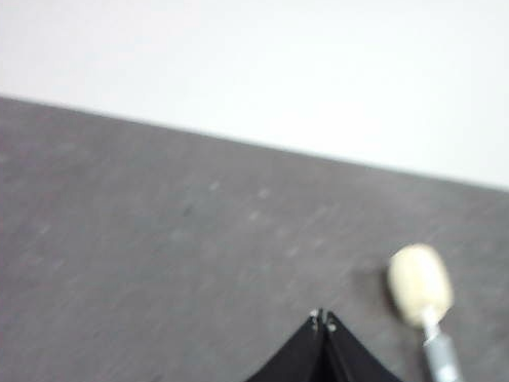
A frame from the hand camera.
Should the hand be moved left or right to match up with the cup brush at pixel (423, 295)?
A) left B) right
B
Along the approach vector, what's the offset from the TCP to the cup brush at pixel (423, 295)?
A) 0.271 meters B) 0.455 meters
A
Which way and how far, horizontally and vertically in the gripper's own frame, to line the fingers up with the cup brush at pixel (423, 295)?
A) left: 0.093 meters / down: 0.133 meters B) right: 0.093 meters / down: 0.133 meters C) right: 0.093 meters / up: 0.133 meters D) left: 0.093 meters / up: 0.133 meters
B
